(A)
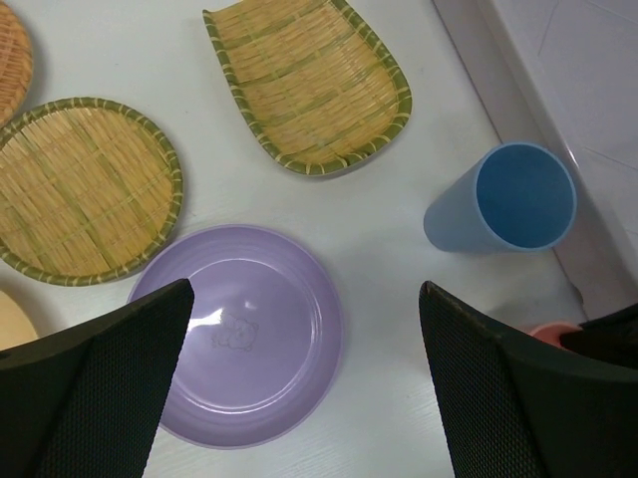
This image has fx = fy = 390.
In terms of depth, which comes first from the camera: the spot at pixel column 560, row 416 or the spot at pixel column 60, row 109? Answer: The spot at pixel column 560, row 416
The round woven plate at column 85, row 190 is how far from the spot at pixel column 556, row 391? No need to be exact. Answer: 41cm
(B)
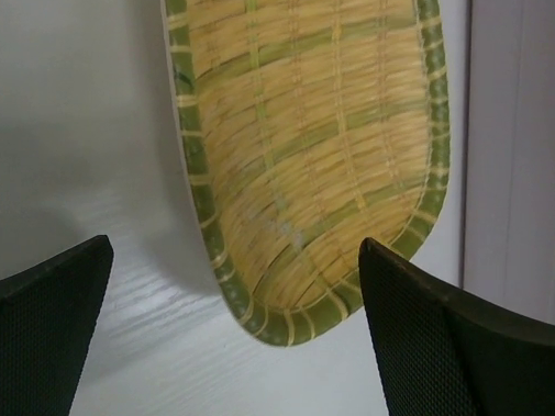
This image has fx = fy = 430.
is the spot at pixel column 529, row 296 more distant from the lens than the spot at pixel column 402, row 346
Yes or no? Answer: Yes
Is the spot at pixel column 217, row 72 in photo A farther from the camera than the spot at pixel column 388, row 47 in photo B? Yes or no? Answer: Yes
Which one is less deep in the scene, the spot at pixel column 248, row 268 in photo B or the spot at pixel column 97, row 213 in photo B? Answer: The spot at pixel column 97, row 213 in photo B
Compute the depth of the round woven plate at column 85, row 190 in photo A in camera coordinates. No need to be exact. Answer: 37cm
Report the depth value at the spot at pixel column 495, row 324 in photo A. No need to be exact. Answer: 10cm
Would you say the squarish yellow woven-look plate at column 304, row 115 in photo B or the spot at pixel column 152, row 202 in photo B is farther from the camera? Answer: The squarish yellow woven-look plate at column 304, row 115 in photo B
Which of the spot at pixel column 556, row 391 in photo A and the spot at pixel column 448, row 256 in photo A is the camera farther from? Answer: The spot at pixel column 448, row 256 in photo A
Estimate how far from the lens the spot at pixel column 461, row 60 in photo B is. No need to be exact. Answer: 31cm
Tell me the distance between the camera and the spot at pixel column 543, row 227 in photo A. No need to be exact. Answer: 32cm
